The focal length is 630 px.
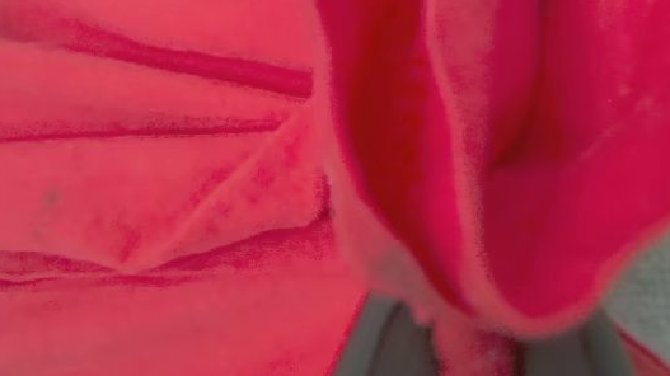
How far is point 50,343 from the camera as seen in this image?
0.620 ft

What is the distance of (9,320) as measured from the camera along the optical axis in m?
0.20

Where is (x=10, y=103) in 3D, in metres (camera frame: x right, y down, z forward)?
(-0.086, -0.024, 0.185)

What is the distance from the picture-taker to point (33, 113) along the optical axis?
0.18 m

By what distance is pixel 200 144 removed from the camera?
159 millimetres

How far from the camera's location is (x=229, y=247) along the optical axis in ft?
0.52

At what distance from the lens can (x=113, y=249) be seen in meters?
0.17

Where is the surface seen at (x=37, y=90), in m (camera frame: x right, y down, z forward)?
(-0.077, -0.026, 0.179)

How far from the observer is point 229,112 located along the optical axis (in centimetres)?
15.5

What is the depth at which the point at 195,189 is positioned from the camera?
158 mm

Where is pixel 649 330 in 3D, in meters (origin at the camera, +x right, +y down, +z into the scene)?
(0.067, 0.032, 0.127)

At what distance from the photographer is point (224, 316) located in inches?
6.42

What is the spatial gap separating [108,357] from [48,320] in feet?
0.07
